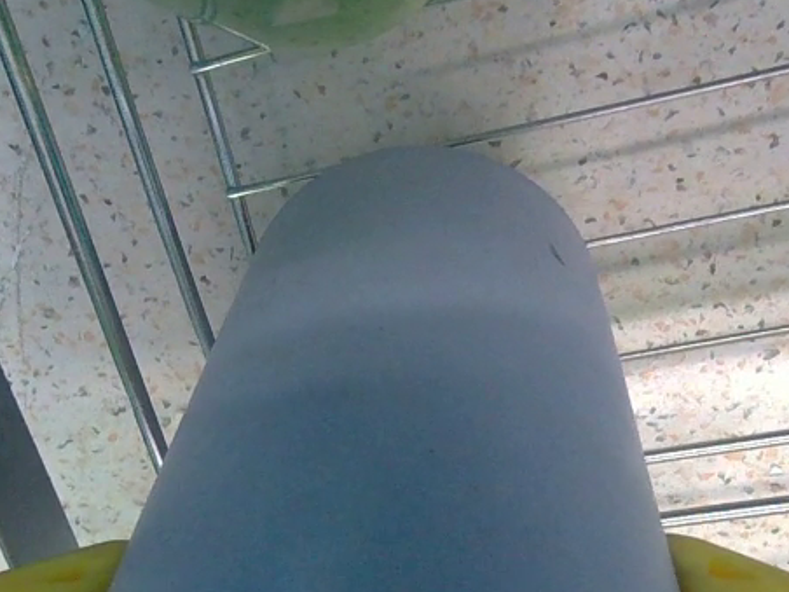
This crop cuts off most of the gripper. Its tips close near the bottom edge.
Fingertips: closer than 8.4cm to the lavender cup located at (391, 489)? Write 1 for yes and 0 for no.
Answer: 1
